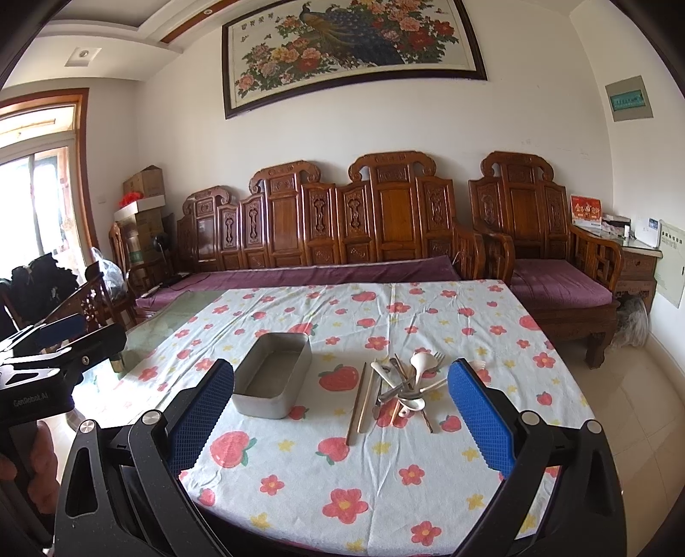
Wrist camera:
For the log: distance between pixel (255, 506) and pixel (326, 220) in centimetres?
147.8
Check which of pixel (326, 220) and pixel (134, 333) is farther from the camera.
pixel (326, 220)
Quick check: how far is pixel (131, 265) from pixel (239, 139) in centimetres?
126.0
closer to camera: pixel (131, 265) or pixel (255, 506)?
pixel (255, 506)
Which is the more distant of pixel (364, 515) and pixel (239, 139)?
pixel (239, 139)
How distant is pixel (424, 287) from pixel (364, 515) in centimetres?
70.7
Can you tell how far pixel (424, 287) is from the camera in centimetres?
83.5
